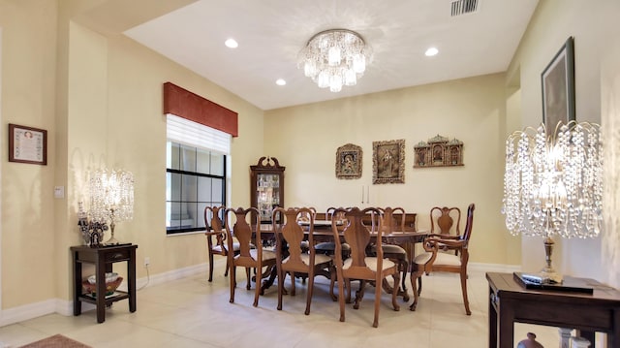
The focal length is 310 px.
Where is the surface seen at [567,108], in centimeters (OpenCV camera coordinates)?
(193, -49, 236)

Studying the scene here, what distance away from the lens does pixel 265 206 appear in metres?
6.28

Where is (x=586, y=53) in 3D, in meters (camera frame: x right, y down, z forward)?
(1.85, -0.80, 2.10)

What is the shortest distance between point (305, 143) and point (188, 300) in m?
3.76

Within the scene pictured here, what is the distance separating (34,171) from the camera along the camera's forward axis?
2977mm

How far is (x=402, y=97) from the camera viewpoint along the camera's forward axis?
5625 millimetres

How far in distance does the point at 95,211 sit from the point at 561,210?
3696 mm

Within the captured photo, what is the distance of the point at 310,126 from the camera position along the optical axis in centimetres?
638

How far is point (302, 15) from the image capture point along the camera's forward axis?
11.2ft

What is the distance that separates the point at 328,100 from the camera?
622cm

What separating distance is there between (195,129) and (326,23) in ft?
8.57

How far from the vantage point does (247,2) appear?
10.5 ft

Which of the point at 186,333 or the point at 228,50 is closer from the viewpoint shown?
the point at 186,333

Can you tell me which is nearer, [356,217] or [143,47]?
[356,217]

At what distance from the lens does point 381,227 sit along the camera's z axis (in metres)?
2.71

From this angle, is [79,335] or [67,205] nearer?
[79,335]

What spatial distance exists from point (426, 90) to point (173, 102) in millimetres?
4091

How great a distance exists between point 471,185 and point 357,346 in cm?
374

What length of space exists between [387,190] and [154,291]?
391 cm

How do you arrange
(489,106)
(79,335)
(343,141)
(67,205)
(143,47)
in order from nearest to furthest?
(79,335) < (67,205) < (143,47) < (489,106) < (343,141)

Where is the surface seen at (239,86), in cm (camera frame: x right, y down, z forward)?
(-123, -153, 552)

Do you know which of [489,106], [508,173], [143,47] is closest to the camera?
[508,173]

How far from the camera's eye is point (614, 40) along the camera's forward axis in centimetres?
172
